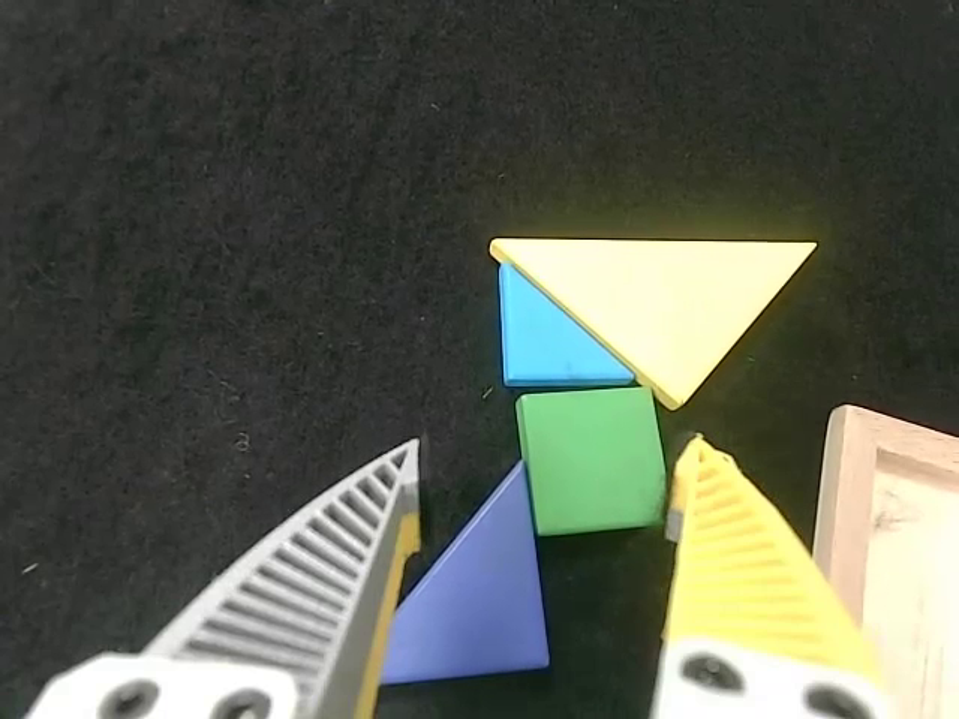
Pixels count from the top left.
**Question:** Is the green square at (589, 457) small enough across to fit between gripper fingers set to 80 mm?
**Answer:** yes

**Question:** Does the yellow triangle at (660, 292) need to move down or up in the image so that it reaches the green square at (589, 457)?
**Answer:** down

